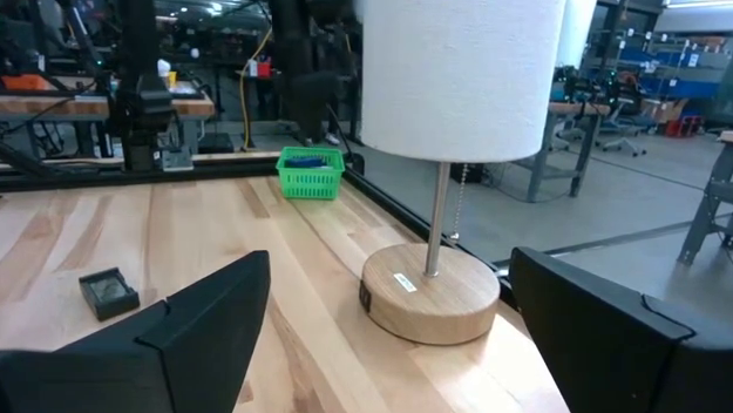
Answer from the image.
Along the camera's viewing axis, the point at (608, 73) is 330.5 cm out.
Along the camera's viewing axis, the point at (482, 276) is 39.3 cm out.
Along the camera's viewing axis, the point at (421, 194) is 324.5 cm out.
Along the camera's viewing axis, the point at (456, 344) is 34.3 cm out.
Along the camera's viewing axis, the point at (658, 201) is 355.9 cm out.
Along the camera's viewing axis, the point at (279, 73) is 55.5 cm out.
